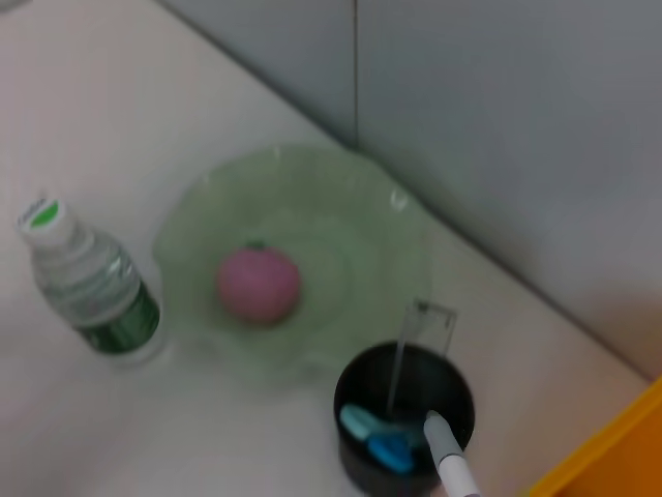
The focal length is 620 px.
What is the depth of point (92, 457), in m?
0.46
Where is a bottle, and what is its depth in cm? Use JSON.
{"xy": [86, 276], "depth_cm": 39.6}
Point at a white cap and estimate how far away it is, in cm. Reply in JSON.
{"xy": [47, 225], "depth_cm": 35.7}
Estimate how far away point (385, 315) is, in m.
0.50
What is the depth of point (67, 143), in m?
0.62
